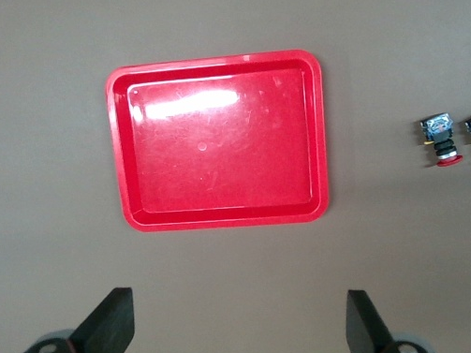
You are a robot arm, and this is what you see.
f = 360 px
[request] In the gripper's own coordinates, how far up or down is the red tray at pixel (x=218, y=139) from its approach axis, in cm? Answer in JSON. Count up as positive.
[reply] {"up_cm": 8.2}
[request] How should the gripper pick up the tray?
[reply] Pinch it by its raised rim and lift slowly, keeping it level.
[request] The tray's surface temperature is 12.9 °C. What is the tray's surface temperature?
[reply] The tray's surface temperature is 12.9 °C.
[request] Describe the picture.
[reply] An empty, shiny red tray lies on a plain gray surface, with a small black, blue and red device at the right and two dark gripper fingers at the bottom.
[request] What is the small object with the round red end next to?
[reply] Another object, cut off at the right edge.
